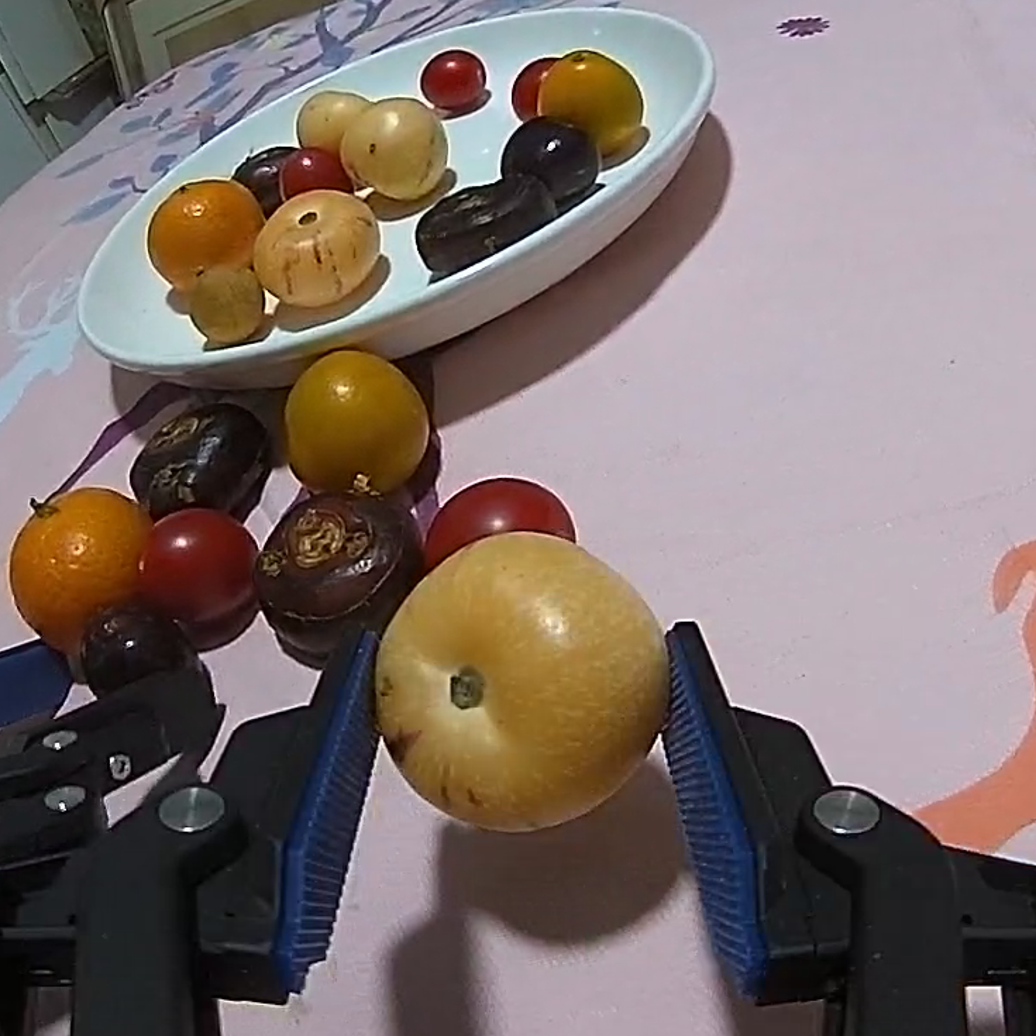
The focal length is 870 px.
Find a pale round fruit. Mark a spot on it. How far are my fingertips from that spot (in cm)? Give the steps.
Where the fingertips would meet: at (530, 667), depth: about 12.9 cm
Pale round fruit: at (520, 666), depth: about 10.4 cm
Forward = object depth - fingertip depth = 10.4 - 12.9 = -2.5 cm
Right of the fingertips: about -0.1 cm
Down from the fingertips: about -0.7 cm
Straight-line distance = sqrt(forward^2 + right^2 + down^2) = sqrt((-2.5)^2 + (-0.1)^2 + (-0.7)^2) = 2.6 cm
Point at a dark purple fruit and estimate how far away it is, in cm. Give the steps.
Pixel: (474, 220)
Edge pixels: (418, 250), (546, 186)
Size in pixels = sqrt((546 - 418)^2 + (250 - 186)^2) = 143 px
Physical size: about 4.2 cm
Depth = focal length * physical size / size in pixels = 870 * 4.2 / 143 = 25.6 cm
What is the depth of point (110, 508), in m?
0.212
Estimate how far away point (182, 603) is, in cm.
19.3
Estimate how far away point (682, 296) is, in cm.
24.6
